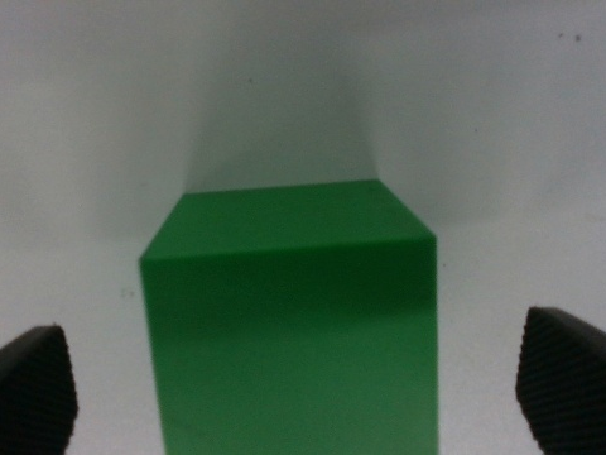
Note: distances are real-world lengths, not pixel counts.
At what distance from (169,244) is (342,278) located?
0.096ft

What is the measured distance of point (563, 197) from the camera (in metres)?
0.141

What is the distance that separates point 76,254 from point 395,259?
84mm

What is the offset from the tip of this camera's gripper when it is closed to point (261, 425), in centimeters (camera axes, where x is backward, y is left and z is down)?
(2.3, 0.7, 0.1)

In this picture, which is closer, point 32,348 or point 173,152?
point 32,348

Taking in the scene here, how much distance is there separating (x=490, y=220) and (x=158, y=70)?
0.282 feet

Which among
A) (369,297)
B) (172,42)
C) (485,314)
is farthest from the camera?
(485,314)

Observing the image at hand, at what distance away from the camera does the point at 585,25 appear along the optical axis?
0.131m

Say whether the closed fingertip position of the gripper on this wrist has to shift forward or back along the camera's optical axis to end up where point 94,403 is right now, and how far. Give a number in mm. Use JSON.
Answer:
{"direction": "forward", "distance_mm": 29}

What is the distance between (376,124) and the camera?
134 mm

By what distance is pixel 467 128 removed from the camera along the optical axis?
13.5cm

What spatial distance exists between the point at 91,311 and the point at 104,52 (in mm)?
63

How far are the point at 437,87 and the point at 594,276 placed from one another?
0.062 meters

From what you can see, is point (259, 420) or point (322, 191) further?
point (322, 191)

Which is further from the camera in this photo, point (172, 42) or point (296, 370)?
point (172, 42)

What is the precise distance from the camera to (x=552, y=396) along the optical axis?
0.386 feet

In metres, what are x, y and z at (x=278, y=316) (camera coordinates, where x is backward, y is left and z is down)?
(-0.091, 0.004, 0.014)

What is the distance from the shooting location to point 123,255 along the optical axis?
138 millimetres

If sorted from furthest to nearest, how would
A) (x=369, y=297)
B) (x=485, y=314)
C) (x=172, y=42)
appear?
(x=485, y=314), (x=172, y=42), (x=369, y=297)

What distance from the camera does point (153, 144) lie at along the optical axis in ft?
0.434

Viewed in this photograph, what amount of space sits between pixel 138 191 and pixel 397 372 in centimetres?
7.5

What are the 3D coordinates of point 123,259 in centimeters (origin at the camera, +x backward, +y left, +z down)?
(-13.9, 4.4, 0.8)

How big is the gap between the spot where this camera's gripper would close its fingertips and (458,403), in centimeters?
5.5

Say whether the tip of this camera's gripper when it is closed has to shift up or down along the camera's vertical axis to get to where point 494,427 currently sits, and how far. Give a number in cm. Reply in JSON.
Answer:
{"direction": "down", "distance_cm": 2.1}

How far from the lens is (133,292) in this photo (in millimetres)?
141

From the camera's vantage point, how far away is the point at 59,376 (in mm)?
110

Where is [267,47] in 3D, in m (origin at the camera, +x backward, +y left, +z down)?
(-0.129, 0.008, -0.041)
